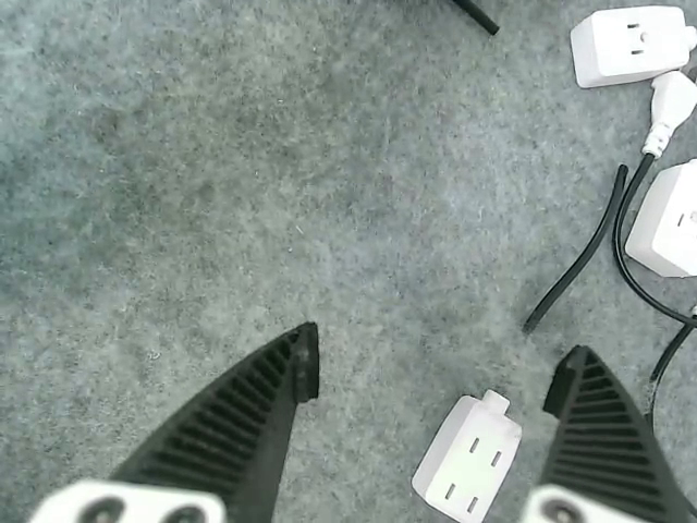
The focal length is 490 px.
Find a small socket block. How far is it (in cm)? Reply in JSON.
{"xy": [467, 458], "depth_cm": 21.4}
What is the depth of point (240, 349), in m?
0.216
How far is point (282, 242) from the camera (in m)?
0.219
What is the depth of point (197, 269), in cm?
21.2
